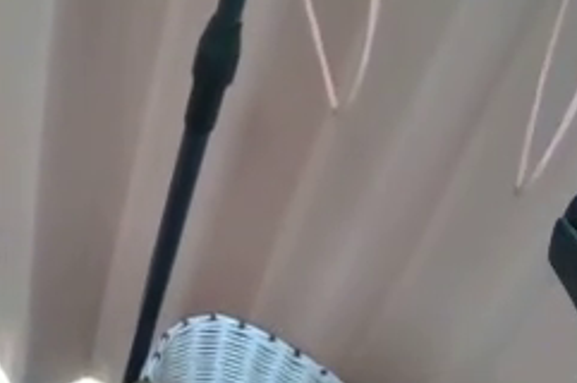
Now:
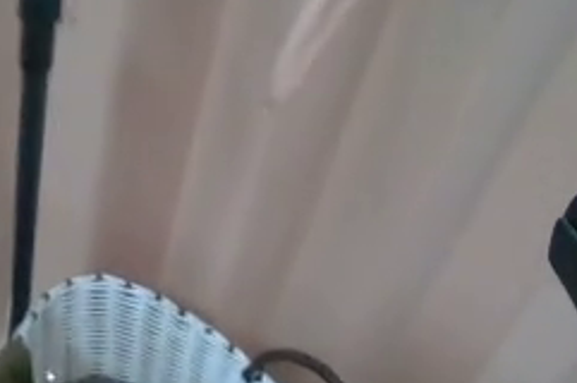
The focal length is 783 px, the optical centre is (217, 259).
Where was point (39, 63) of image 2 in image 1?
[204, 122]
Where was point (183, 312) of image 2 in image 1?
[297, 353]
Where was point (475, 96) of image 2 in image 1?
out of view
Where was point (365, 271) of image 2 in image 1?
[453, 312]
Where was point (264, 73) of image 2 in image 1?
[382, 123]
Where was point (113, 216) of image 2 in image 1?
[212, 254]
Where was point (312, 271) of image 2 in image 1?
[401, 311]
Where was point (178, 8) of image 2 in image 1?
[307, 60]
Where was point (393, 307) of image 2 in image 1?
[478, 347]
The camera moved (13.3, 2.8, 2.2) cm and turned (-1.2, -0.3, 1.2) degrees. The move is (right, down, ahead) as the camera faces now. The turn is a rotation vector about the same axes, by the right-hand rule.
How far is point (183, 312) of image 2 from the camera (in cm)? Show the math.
Match in image 1: (297, 353)
Lens distortion: small
Corrected for the turn = (297, 353) rotated by (1.2, 0.3, -1.2) degrees = (303, 335)
Disparity in x = 303 - 183 = 120 px
Pixels from centre = 303 - 217 = 86 px
Depth = (focal length * move right - pixels from centre * move ahead) / disparity = (783 * 13.3 - 86 * 2.2) / 120 = (10413.9 - 189.2) / 120 = 10224.7 / 120 = 85.2 cm
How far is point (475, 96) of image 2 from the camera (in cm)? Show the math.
Match in image 1: out of view, so can't triangulate
Depth ~ 84.2 cm
